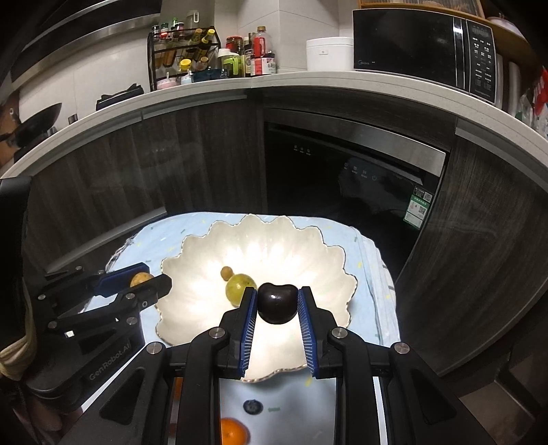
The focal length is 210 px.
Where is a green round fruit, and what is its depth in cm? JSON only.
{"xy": [238, 281], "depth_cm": 28.9}
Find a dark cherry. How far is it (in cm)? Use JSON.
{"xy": [276, 302], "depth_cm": 11.7}
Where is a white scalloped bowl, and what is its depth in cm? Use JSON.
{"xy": [276, 252], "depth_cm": 37.5}
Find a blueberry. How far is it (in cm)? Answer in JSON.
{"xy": [252, 407], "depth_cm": 18.5}
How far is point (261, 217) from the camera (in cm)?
42.3
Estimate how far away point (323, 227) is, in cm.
45.0
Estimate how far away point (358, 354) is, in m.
0.061
